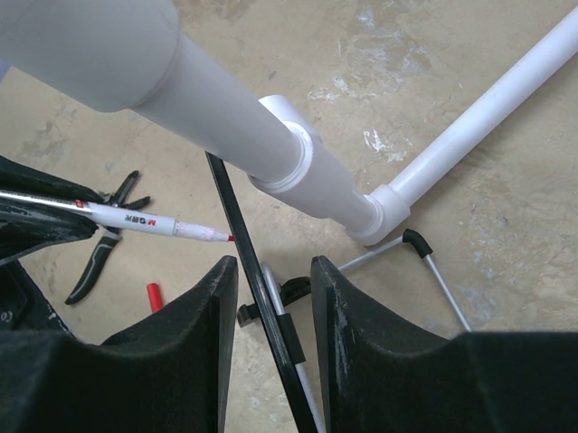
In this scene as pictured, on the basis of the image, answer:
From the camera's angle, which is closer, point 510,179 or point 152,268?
point 510,179

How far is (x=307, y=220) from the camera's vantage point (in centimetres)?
36.3

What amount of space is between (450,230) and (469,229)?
0.047 ft

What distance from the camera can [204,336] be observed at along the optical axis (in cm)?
7.9

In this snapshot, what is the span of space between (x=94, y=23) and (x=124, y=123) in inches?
18.06

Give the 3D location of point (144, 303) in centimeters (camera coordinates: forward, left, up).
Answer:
(41.3, 15.5, -9.3)

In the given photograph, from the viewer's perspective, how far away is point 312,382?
1.067 feet

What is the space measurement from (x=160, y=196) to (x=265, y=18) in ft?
0.762

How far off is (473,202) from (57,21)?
1.004 feet

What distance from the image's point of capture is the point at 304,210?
0.658 feet

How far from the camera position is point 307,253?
0.355 metres

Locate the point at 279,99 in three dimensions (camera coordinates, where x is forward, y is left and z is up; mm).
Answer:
(203, 5, 60)

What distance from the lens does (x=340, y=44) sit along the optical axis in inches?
15.49

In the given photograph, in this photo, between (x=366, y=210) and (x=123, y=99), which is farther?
(x=366, y=210)

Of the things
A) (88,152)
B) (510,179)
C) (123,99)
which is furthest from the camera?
(88,152)

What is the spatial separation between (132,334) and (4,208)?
140mm

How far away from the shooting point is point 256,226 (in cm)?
38.2

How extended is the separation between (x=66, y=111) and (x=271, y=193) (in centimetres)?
50.3

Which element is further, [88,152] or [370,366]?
[88,152]

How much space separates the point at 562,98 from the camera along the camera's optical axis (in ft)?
0.997

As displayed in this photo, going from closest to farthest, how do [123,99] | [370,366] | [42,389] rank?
[42,389]
[370,366]
[123,99]

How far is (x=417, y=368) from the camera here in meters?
0.044

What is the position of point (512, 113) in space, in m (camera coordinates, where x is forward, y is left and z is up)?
(0.315, -0.177, 0.082)
